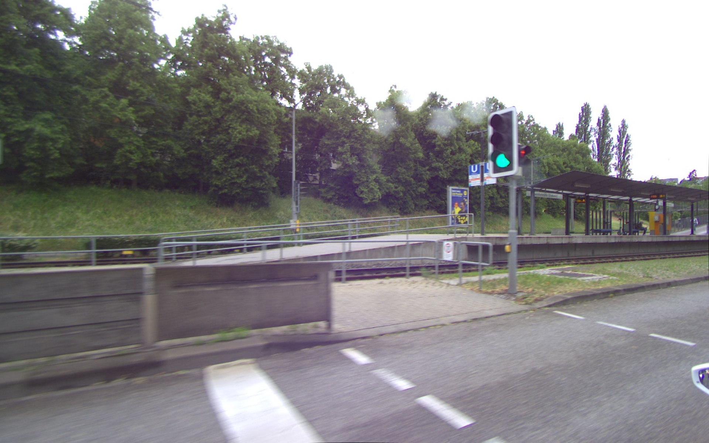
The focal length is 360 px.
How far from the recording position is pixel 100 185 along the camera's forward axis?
1098 inches

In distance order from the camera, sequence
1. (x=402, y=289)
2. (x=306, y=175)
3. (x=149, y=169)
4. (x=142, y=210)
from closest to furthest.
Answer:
1. (x=402, y=289)
2. (x=142, y=210)
3. (x=149, y=169)
4. (x=306, y=175)

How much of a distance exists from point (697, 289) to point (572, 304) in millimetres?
4663

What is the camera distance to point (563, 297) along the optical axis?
275 inches

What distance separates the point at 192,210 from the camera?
27.2m

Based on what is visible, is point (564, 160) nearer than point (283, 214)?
No

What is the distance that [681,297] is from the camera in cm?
774

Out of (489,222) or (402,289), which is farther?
(489,222)

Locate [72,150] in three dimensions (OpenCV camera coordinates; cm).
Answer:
(-1895, -471, 2419)

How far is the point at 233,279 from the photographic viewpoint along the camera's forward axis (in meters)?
4.19

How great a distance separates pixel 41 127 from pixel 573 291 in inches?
1091

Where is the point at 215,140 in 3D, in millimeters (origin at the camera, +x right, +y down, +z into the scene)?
(-11124, -6327, 28611)

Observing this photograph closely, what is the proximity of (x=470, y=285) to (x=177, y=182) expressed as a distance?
35.3 meters

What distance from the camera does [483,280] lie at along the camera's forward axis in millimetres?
8272

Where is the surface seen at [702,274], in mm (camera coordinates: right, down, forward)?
(10138, 1419, 10677)

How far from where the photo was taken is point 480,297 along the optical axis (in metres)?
6.97

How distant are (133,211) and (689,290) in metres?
28.4

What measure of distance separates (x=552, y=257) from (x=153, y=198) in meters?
26.2

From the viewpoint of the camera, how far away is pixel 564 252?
19219mm

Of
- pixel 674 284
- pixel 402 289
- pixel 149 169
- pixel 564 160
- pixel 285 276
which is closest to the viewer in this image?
pixel 285 276

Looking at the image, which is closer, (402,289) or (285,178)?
(402,289)

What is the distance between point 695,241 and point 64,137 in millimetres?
45947

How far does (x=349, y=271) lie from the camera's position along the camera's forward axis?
35.7 feet
